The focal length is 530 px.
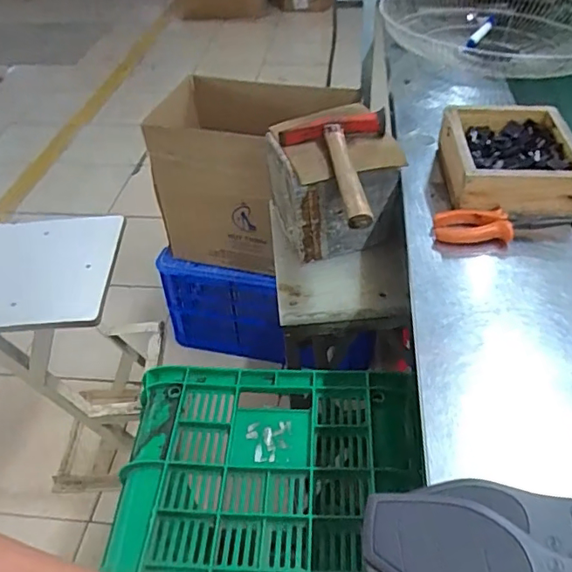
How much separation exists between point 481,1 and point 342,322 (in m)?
0.878

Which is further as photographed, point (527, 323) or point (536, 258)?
point (536, 258)

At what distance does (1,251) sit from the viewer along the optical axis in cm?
108.4

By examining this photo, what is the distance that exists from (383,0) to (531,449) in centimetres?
111.2

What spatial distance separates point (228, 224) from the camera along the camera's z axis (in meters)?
1.366

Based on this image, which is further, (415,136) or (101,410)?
(101,410)

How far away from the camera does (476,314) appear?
541mm

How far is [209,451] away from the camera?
0.696m

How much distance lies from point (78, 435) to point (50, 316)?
2.012 ft

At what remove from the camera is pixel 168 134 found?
120.6 centimetres

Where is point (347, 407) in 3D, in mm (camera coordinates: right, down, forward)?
(83, 166, 714)

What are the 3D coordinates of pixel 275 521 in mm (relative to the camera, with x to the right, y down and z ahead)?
(-12, 282, 621)

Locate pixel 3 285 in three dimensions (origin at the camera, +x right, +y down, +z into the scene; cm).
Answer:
(-53.3, -0.1, 100.6)

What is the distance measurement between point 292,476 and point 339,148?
0.429m

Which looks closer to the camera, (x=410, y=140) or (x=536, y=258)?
(x=536, y=258)

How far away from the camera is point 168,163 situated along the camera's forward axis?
1.267m

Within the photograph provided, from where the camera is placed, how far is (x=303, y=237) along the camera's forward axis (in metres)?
0.767

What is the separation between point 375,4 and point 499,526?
125.8 centimetres

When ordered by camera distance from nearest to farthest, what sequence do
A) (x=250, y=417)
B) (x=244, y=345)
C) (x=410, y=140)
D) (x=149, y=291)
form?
(x=250, y=417) → (x=410, y=140) → (x=244, y=345) → (x=149, y=291)

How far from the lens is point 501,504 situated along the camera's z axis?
380 millimetres

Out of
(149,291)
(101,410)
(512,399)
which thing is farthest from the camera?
(149,291)

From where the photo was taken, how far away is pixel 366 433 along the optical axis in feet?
2.291

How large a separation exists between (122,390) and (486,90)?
1.231m
